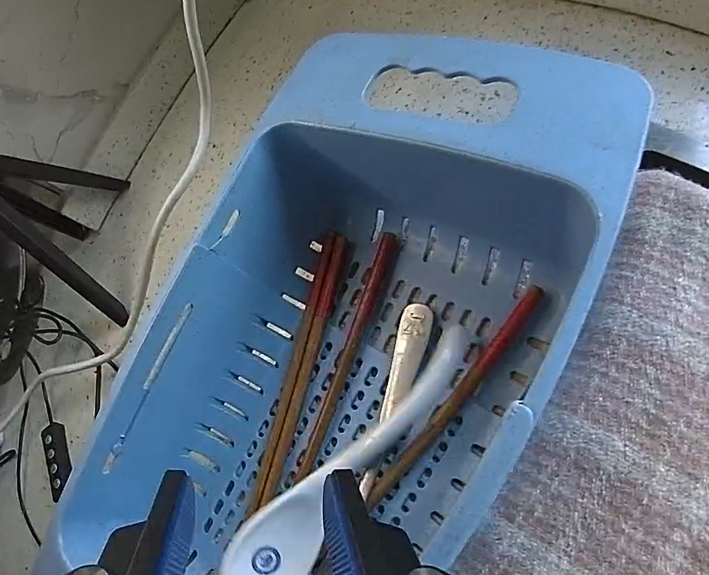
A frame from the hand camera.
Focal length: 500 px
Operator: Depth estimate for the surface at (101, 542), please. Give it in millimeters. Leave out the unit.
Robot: 227
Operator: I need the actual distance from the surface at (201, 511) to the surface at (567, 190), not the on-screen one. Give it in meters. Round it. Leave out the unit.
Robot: 0.25
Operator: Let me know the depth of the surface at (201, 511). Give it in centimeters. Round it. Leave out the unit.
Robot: 26
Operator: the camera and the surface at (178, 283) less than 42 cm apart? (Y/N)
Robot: Y
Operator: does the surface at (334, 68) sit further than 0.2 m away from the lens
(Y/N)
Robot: Y
